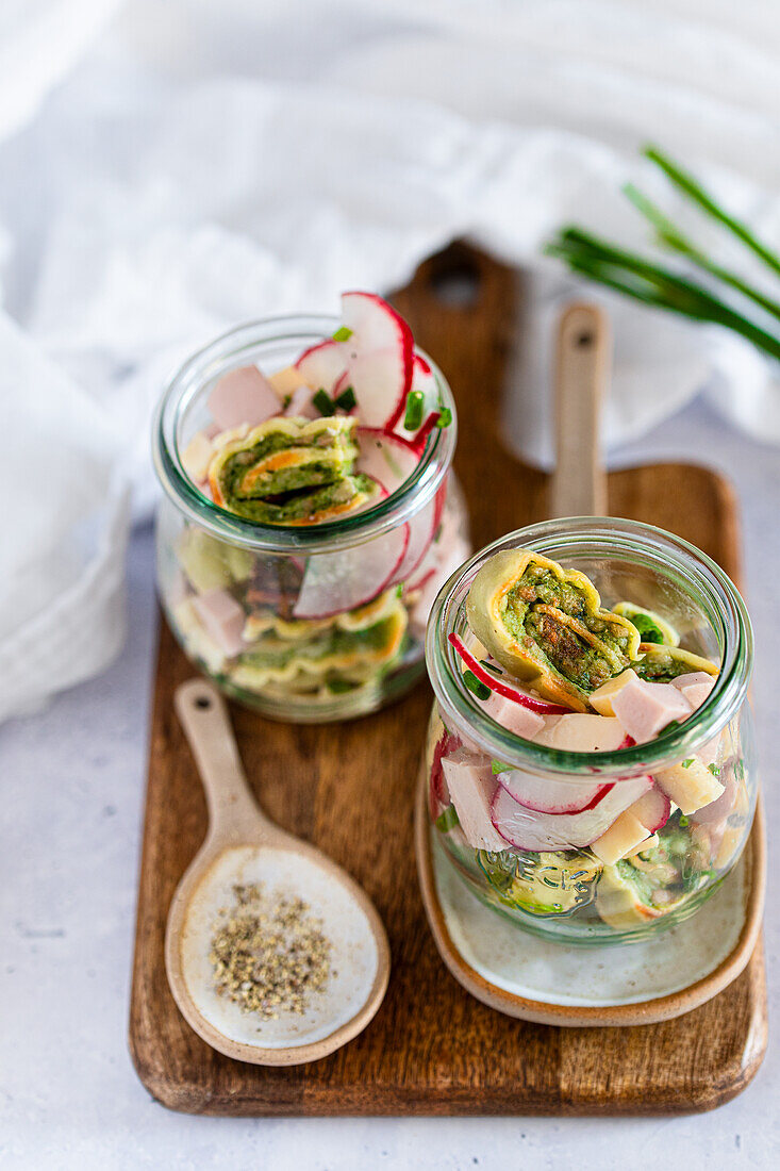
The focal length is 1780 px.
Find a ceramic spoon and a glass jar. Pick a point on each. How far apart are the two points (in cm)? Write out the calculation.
Ceramic spoon: pixel (275, 873), depth ≈ 51.7 cm
Glass jar: pixel (709, 736), depth ≈ 43.1 cm
Difference in the image plane ≈ 12.1 cm
Depth difference = 51.7 - 43.1 = 8.6 cm
Distance = sqrt(difference in the image plane^2 + depth difference^2) = sqrt(12.1^2 + 8.6^2) = 14.8 cm
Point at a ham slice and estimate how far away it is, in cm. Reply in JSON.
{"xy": [473, 798], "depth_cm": 45.5}
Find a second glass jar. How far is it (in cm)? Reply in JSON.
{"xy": [287, 562], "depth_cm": 49.2}
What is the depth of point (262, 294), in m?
0.631
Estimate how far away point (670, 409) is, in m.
0.643
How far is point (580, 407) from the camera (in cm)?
57.8
